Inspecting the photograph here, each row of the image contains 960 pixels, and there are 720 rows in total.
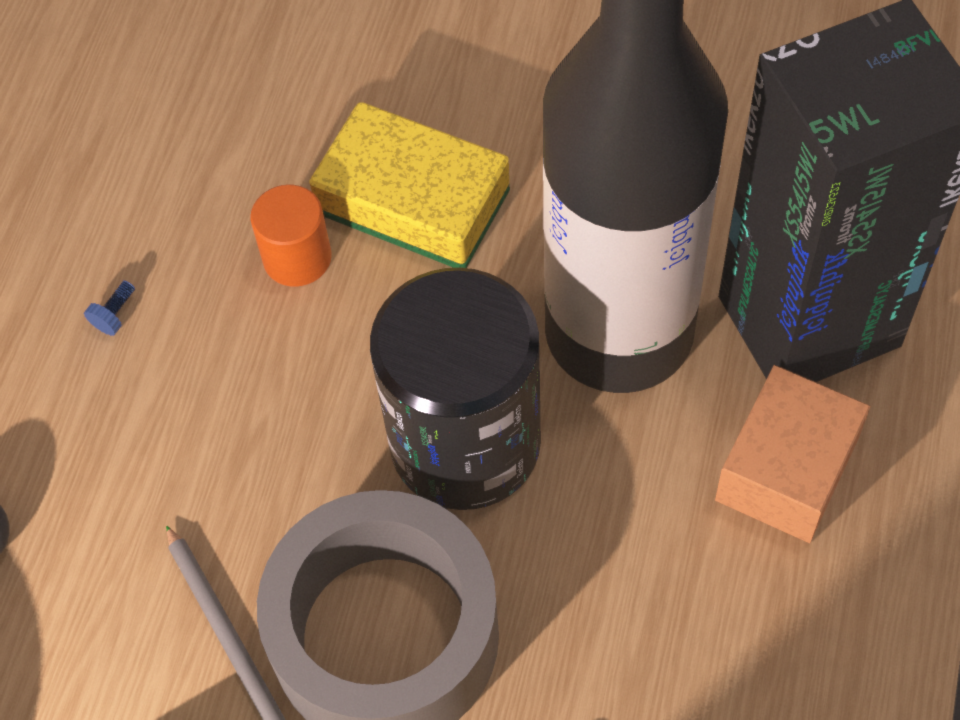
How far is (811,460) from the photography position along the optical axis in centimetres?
77.7

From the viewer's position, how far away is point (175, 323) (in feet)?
2.85

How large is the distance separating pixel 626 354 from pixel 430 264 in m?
0.13

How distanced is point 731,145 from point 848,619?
0.27 m

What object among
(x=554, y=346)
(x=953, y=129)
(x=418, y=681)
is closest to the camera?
(x=953, y=129)

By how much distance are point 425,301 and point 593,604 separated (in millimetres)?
166

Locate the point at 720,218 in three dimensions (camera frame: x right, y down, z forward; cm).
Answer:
(12.6, -7.4, 88.5)

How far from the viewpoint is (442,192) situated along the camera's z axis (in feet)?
2.83

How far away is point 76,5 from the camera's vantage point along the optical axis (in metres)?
0.97

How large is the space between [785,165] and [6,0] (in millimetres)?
497

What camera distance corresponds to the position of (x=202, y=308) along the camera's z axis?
0.87 metres

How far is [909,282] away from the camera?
780 mm

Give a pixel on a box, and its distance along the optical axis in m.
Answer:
(791, 453), 0.779 m

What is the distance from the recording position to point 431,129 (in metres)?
0.88

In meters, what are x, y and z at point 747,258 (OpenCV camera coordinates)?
(0.126, -0.048, 0.797)

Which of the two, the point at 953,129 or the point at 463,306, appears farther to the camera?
the point at 463,306

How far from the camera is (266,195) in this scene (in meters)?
0.85

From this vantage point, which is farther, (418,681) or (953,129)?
(418,681)

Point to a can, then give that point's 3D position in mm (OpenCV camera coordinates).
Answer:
(459, 386), at (-9, 11, 721)
